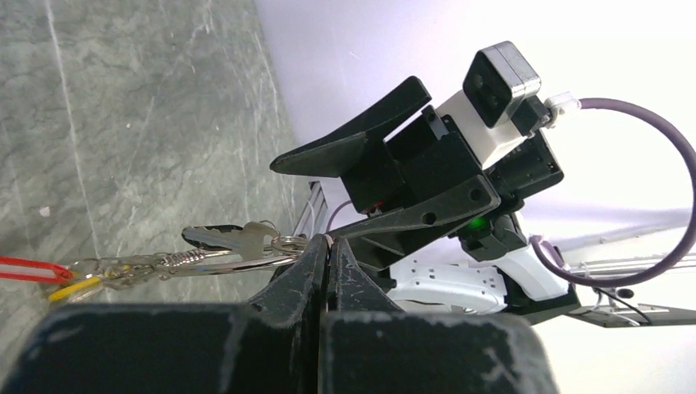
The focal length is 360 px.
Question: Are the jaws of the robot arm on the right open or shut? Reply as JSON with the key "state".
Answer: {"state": "open"}

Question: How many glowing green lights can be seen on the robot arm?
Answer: One green light

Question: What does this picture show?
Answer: A wrist camera view of a black gripper holding a bunch of keys over a grey marbled surface, with another black and white robot arm facing it.

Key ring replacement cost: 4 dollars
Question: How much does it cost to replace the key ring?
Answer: 4 dollars

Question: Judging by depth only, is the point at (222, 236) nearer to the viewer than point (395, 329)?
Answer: No

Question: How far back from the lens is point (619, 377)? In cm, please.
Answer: Roughly 87.0 centimeters from the viewpoint.

